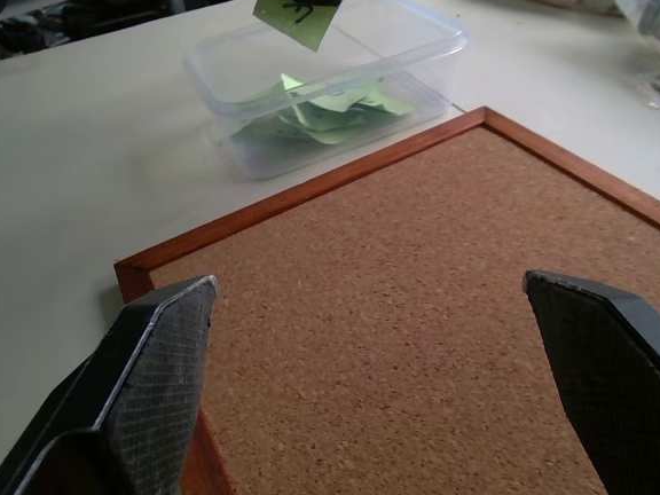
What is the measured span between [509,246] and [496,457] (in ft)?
0.397

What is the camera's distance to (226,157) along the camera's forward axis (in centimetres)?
35.7

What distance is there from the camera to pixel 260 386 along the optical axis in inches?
8.19

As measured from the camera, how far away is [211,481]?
0.177 metres

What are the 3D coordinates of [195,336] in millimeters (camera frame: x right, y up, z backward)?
(-26, -17, -87)

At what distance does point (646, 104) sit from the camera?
1.151ft

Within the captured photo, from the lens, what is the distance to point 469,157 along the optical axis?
0.318 m

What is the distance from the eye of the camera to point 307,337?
225 millimetres

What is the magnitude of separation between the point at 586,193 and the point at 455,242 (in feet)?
0.309

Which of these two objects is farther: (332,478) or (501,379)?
(501,379)

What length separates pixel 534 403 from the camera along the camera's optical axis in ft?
0.612

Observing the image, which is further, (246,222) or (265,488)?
(246,222)

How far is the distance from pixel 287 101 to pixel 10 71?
0.445 m

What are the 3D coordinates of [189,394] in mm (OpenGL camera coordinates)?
(-26, -27, -82)

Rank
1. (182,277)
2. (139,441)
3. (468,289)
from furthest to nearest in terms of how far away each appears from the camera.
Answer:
(182,277)
(468,289)
(139,441)

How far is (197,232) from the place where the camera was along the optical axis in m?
0.290

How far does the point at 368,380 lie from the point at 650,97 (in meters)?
0.339
